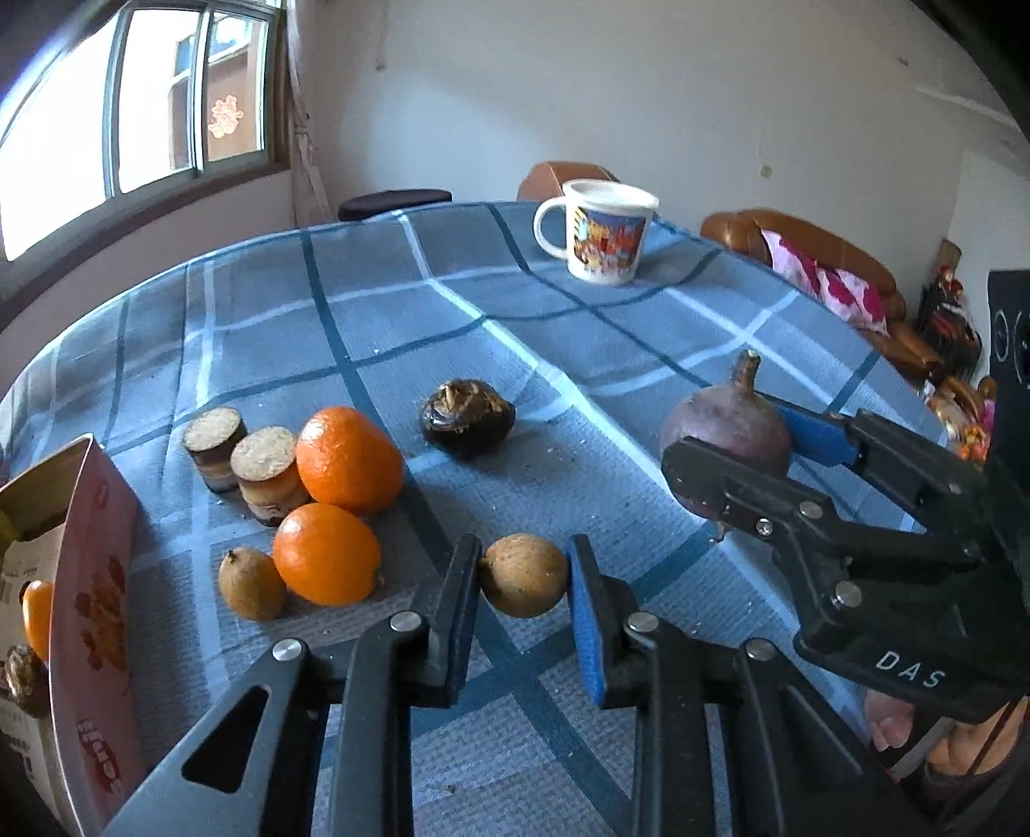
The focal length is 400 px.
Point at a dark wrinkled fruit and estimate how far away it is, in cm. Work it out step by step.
Pixel: (466, 416)
Opposite edges: (431, 394), (501, 442)
Size in the image = √((501 − 431)² + (442 − 394)²) = 85 px
Physical size ≈ 4.0 cm
Depth = focal length × physical size ÷ size in the image = 400 × 4.0 ÷ 85 = 18.8 cm
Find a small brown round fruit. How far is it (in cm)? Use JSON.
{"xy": [523, 575], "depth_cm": 10.2}
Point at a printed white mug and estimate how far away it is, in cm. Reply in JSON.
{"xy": [602, 231], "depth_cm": 33.3}
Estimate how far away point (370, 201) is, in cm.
173.0
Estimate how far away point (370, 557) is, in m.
0.12
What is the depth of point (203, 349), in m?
0.23
